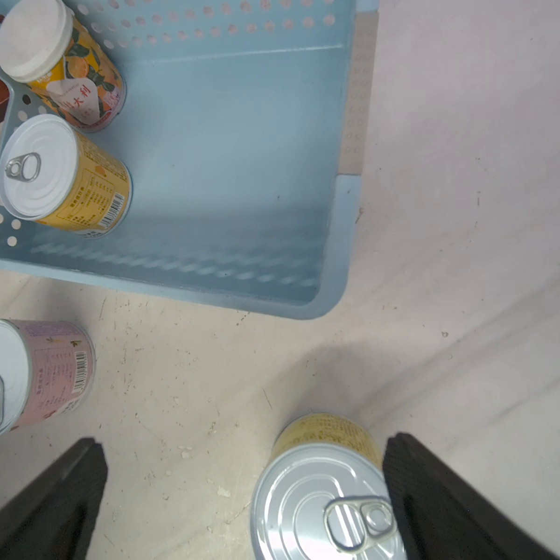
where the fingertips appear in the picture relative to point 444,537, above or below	Above.
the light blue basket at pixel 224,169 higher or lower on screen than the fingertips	Higher.
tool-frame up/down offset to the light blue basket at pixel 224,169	Up by 4.4 cm.
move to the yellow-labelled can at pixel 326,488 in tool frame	Right by 4.1 cm, down by 6.7 cm, forward by 3.0 cm.
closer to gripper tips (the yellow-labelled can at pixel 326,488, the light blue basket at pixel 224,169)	The yellow-labelled can.
